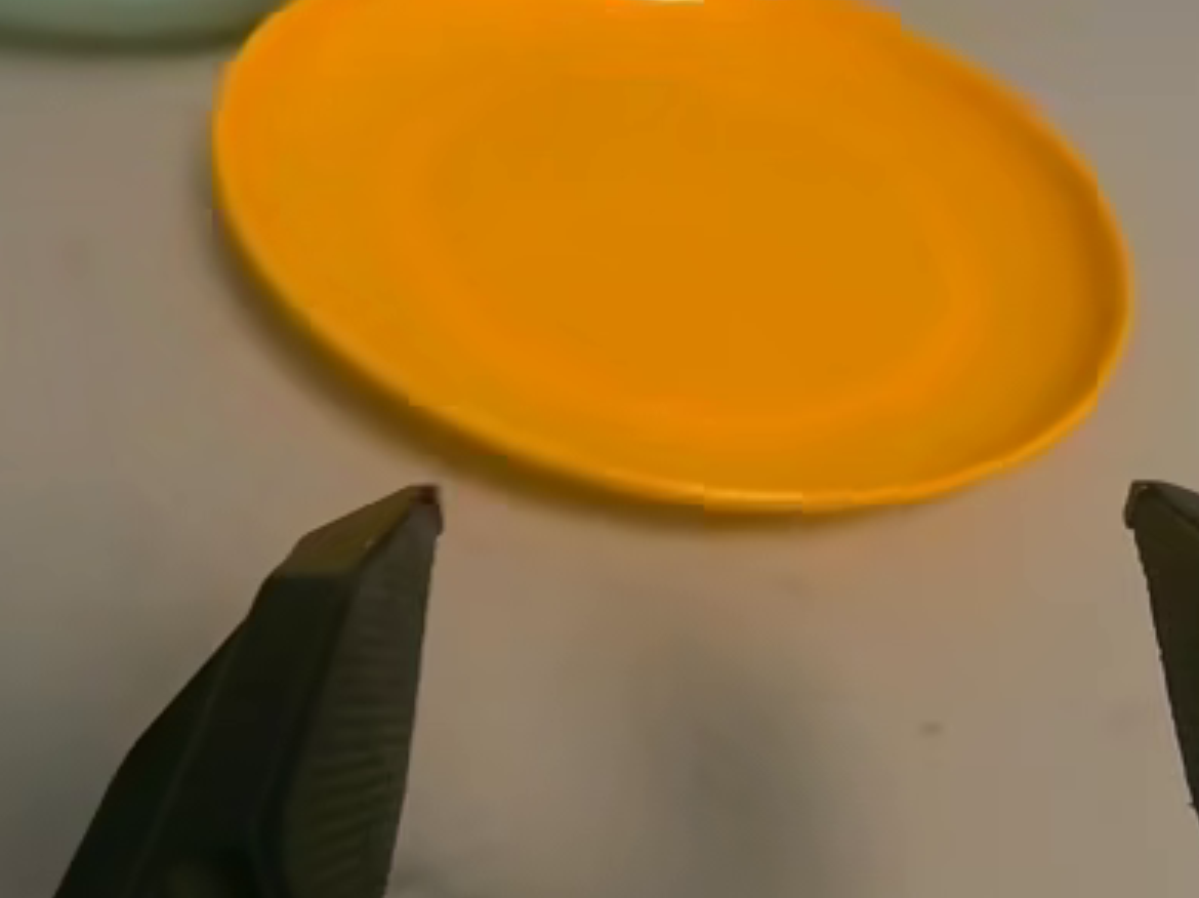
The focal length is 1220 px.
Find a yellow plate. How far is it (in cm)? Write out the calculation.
Location: (665, 207)
Edges: (212, 113), (1122, 340)
Span in pixels = √((1122 − 212)² + (340 − 113)²) = 938 px
True span ≈ 18.8 cm
Depth = focal length × true span ÷ span in pixels = 1220 × 18.8 ÷ 938 = 24.5 cm
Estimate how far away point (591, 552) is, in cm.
21.1
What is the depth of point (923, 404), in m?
0.24
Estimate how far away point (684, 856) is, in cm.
17.9
